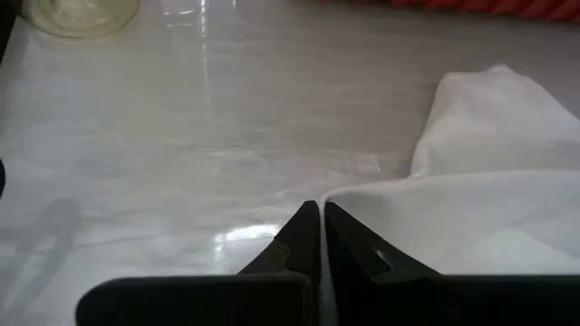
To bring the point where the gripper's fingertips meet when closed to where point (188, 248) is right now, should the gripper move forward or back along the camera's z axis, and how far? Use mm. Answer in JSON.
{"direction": "forward", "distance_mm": 48}

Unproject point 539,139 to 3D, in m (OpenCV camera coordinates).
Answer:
(0.188, -0.021, 0.221)

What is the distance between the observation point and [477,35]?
274mm

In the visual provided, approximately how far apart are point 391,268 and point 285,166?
0.13m

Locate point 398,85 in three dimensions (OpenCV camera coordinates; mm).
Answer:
(83, -63, 229)

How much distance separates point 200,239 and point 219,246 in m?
0.01

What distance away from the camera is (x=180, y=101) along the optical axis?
0.19 metres

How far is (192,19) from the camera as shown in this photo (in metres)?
0.22

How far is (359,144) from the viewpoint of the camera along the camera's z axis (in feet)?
0.66

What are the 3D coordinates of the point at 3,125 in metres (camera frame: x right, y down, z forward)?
(-0.165, -0.023, 0.166)

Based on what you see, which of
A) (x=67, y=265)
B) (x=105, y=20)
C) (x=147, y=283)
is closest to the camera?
(x=147, y=283)

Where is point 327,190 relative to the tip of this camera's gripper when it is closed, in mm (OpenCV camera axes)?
(12, -4, 75)

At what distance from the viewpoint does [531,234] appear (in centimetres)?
19.6

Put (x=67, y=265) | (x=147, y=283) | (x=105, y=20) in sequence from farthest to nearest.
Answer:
1. (x=105, y=20)
2. (x=67, y=265)
3. (x=147, y=283)

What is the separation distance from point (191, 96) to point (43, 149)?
0.290 feet

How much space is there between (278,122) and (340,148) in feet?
0.15

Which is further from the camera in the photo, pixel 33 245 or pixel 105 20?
pixel 105 20

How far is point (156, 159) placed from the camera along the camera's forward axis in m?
0.17

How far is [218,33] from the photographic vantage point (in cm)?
22.2

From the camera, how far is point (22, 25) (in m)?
0.19

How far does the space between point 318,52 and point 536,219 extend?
7.67 inches

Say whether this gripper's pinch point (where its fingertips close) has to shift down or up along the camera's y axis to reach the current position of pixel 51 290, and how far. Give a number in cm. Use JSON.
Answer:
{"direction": "down", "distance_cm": 4.1}

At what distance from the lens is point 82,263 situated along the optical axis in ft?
0.48

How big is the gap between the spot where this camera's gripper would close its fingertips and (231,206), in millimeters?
77

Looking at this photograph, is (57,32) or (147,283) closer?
(147,283)

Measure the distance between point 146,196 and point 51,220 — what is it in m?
0.05
